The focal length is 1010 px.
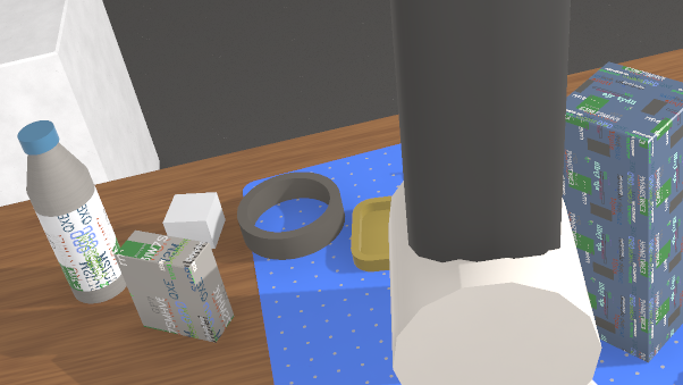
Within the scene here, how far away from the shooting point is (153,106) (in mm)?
2506

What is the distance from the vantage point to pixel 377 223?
89.6 centimetres

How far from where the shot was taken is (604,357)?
0.736 metres

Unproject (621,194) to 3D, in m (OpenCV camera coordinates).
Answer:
(0.178, 0.001, 0.648)

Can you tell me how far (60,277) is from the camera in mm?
923

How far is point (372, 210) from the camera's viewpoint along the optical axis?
910 millimetres

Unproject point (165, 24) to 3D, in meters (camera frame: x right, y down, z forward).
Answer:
(-0.500, -0.476, 2.854)

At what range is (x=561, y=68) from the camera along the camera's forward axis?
0.469 meters

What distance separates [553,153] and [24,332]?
552 mm

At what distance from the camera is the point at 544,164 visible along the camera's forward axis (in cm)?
49.0

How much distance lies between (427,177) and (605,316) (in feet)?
0.941

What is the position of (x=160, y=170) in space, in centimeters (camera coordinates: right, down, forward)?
(-18.5, -2.2, 103.0)

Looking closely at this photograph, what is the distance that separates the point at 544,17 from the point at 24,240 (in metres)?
0.679

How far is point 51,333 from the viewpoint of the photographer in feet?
2.838

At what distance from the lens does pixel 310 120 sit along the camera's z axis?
2324 millimetres
